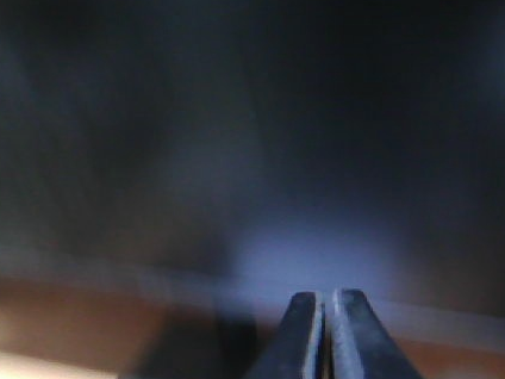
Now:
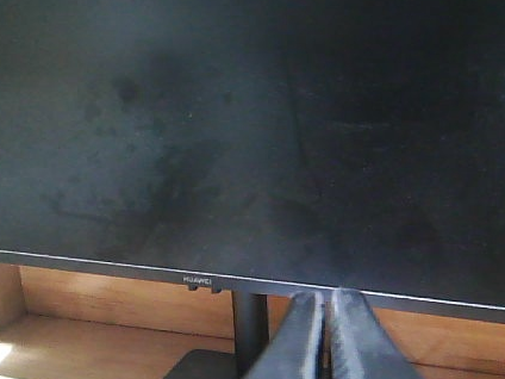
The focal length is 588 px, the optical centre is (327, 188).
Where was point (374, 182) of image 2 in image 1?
[368, 183]
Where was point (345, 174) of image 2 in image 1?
[331, 173]
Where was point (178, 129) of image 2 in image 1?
[113, 120]
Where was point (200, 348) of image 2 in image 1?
[182, 320]
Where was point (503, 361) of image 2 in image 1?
out of view
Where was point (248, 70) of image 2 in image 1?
[194, 47]
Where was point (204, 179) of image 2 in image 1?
[155, 177]
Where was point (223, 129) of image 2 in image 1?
[171, 120]
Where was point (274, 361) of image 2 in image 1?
on the gripper
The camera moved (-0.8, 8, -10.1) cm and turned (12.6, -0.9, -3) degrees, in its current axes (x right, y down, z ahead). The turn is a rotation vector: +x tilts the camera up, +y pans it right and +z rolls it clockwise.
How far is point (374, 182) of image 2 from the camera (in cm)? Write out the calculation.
Same point in image 1: (368, 183)
Lens distortion: small
Without the rotation = (368, 183) rotated by (-12.6, 0.9, 3) degrees = (375, 317)
Disparity in y = 317 − 182 = 135 px
Pixels from centre = 317 − 188 = 129 px
Depth = (focal length × move down − pixels from centre × move ahead) / disparity = (588 × 8 − 129 × (-10.1)) / 135 = (4704 − (-1302.9)) / 135 = 6006.9 / 135 = 44.5 cm
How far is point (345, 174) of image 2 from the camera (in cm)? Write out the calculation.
Same point in image 1: (331, 173)
Lens distortion: small
Without the rotation = (331, 173) rotated by (-12.6, 0.9, 3) degrees = (338, 304)
Disparity in y = 304 − 174 = 130 px
Pixels from centre = 304 − 188 = 116 px
Depth = (focal length × move down − pixels from centre × move ahead) / disparity = (588 × 8 − 116 × (-10.1)) / 130 = (4704 − (-1171.6)) / 130 = 5875.6 / 130 = 45.2 cm
